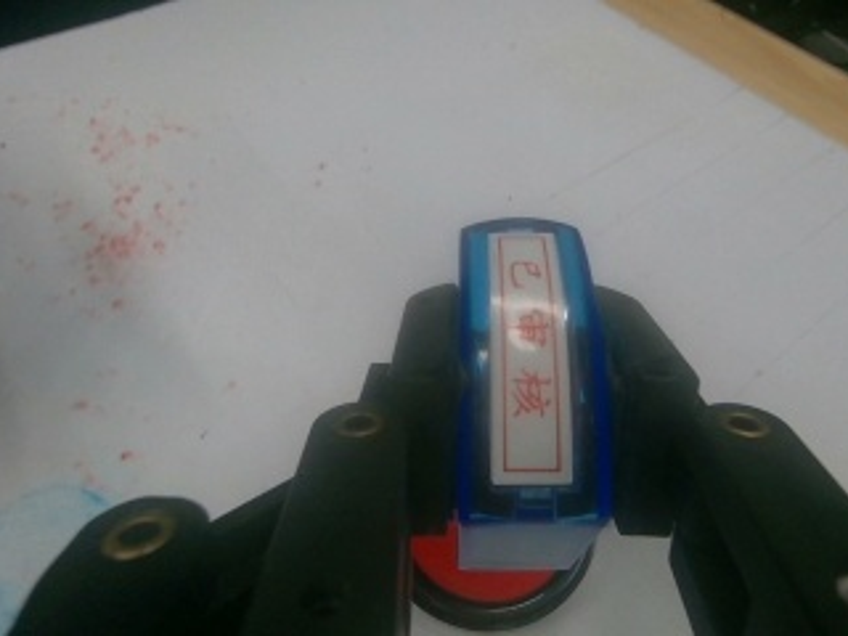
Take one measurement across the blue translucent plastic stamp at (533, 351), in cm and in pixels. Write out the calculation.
Actual size: about 6.1 cm
Edge pixels: (533, 221), (533, 568)
Size in pixels = 568 - 221 = 347 px
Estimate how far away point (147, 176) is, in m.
0.28
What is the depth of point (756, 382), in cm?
22.3
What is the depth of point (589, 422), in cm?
8.5
